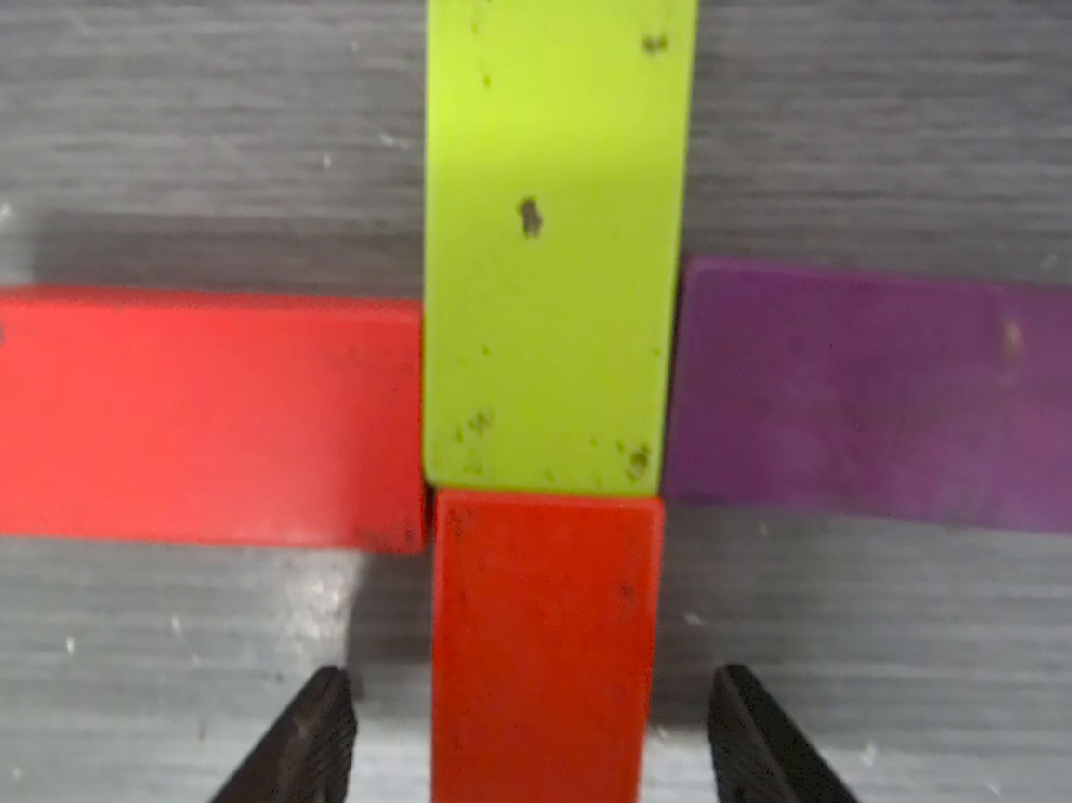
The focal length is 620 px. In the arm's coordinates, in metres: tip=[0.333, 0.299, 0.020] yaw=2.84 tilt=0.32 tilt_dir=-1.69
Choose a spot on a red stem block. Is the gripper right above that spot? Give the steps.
Red stem block: at (547, 580)
Where the gripper would land: (545, 696)
Gap right in the picture ≈ 0.001 m
Gap up in the picture ≈ 0.025 m
Picture right, in the arm's axes = (cos(yaw), sin(yaw)) = (cos(2.84), sin(2.84)) = (-0.955, 0.297)
Picture up, in the arm's axes = (-sin(yaw), cos(yaw)) = (-0.297, -0.955)
Move = gap right × picture right + gap up × picture up = 0.001 × (-0.955, 0.297) + 0.025 × (-0.297, -0.955) = (-0.008, -0.024) m
New position = tip + move = (0.333, 0.299) + (-0.008, -0.024) = (0.325, 0.275) m
Length of the move = √((-0.008)² + (-0.024)²) = 0.025 m
Lined up (within 0.02 m)? 0.025 ≥ 0.02, so no
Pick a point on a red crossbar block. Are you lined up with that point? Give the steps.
Red crossbar block: at (184, 421)
Where the gripper would land: (545, 696)
Gap right in the picture ≈ -0.044 m
Gap up in the picture ≈ 0.044 m
Picture right, in the arm's axes = (cos(yaw), sin(yaw)) = (cos(2.84), sin(2.84)) = (-0.955, 0.297)
Picture up, in the arm's axes = (-sin(yaw), cos(yaw)) = (-0.297, -0.955)
Move = gap right × picture right + gap up × picture up = -0.044 × (-0.955, 0.297) + 0.044 × (-0.297, -0.955) = (0.029, -0.055) m
New position = tip + move = (0.333, 0.299) + (0.029, -0.055) = (0.362, 0.244) m
Length of the move = √(0.029² + (-0.055)²) = 0.062 m
Lined up (within 0.02 m)? 0.062 ≥ 0.02, so no
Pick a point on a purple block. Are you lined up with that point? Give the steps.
Purple block: at (912, 397)
Where the gripper would land: (545, 696)
Gap right in the picture ≈ 0.044 m
Gap up in the picture ≈ 0.047 m
Picture right, in the arm's axes = (cos(yaw), sin(yaw)) = (cos(2.84), sin(2.84)) = (-0.955, 0.297)
Picture up, in the arm's axes = (-sin(yaw), cos(yaw)) = (-0.297, -0.955)
Move = gap right × picture right + gap up × picture up = 0.044 × (-0.955, 0.297) + 0.047 × (-0.297, -0.955) = (-0.056, -0.032) m
New position = tip + move = (0.333, 0.299) + (-0.056, -0.032) = (0.277, 0.267) m
Length of the move = √((-0.056)² + (-0.032)²) = 0.064 m
Lined up (within 0.02 m)? 0.064 ≥ 0.02, so no
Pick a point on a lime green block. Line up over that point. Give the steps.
Lime green block: at (557, 204)
Where the gripper would land: (545, 696)
Gap right in the picture ≈ 0.002 m
Gap up in the picture ≈ 0.069 m
Picture right, in the arm's axes = (cos(yaw), sin(yaw)) = (cos(2.84), sin(2.84)) = (-0.955, 0.297)
Picture up, in the arm's axes = (-sin(yaw), cos(yaw)) = (-0.297, -0.955)
Move = gap right × picture right + gap up × picture up = 0.002 × (-0.955, 0.297) + 0.069 × (-0.297, -0.955) = (-0.022, -0.065) m
New position = tip + move = (0.333, 0.299) + (-0.022, -0.065) = (0.311, 0.234) m
Length of the move = √((-0.022)² + (-0.065)²) = 0.069 m
Lined up before moving (within 0.02 m)? 0.069 ≥ 0.02, so no
